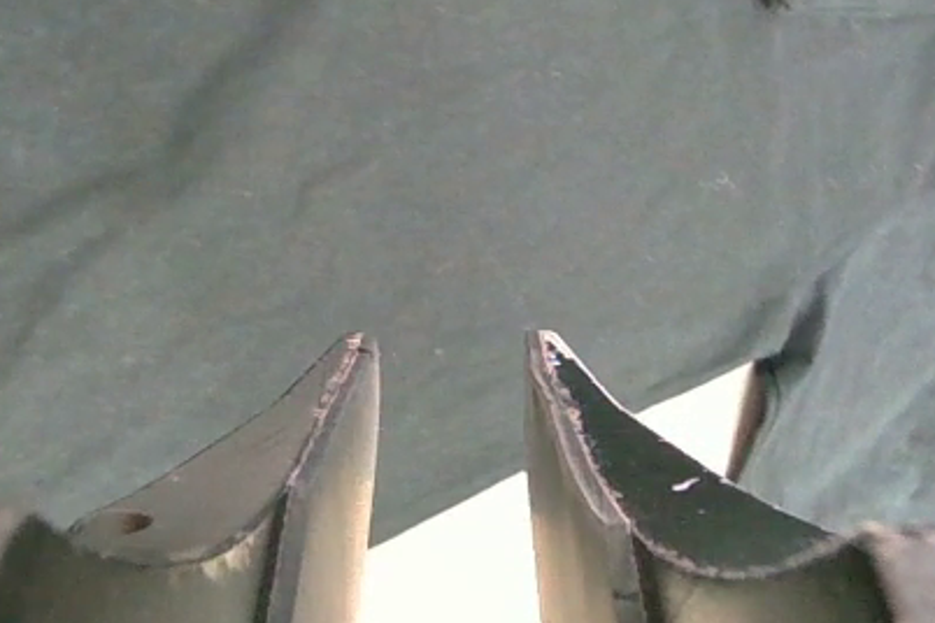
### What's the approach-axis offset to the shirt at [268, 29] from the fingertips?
11.9 cm.

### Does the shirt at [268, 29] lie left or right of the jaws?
Left.

